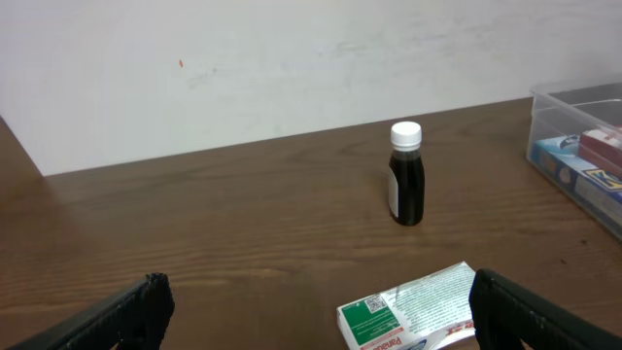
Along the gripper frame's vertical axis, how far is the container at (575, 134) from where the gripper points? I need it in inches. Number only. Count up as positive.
-1.4
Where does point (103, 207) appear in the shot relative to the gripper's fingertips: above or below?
above
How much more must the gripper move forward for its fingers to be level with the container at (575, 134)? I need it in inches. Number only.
9.8
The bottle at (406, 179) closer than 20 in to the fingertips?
yes
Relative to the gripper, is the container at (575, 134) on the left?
no
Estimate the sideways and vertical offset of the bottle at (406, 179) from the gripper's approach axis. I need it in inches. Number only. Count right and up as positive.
[3.9, -3.0]
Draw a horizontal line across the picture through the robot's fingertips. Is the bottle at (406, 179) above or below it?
above
